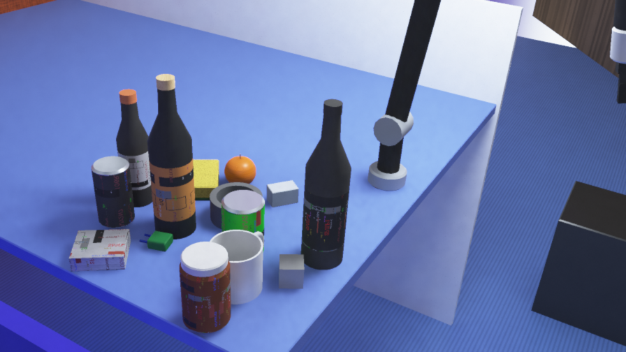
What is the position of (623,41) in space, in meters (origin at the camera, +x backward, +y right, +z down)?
(-0.994, 0.492, -0.213)

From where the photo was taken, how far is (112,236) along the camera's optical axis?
110.1 centimetres

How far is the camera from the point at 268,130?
61.29 inches

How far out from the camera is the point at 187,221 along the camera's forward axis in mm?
1144

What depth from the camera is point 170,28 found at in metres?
2.207

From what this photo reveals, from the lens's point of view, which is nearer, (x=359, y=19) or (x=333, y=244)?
(x=333, y=244)

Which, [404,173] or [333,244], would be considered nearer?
[333,244]

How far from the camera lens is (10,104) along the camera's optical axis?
63.22 inches

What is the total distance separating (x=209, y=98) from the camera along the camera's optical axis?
5.585 ft

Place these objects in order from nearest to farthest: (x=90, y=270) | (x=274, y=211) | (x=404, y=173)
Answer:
1. (x=90, y=270)
2. (x=274, y=211)
3. (x=404, y=173)

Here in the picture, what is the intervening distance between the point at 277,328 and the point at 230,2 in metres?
1.406

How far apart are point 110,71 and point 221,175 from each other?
2.264ft

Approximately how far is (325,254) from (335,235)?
0.041 metres

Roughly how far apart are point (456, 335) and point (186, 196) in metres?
1.361

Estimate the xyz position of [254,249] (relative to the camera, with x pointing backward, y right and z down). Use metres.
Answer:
(-1.045, -0.097, 0.123)

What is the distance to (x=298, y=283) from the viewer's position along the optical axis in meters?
1.045

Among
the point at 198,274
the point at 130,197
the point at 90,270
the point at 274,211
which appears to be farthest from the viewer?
the point at 274,211

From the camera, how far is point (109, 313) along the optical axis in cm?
215.9

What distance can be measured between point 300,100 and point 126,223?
0.703 meters

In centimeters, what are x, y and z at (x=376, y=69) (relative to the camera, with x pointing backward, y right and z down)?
(-192.2, 19.4, -32.6)

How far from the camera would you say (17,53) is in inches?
75.54

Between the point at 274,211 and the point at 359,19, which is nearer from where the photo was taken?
the point at 274,211

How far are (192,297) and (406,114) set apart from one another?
59.1cm
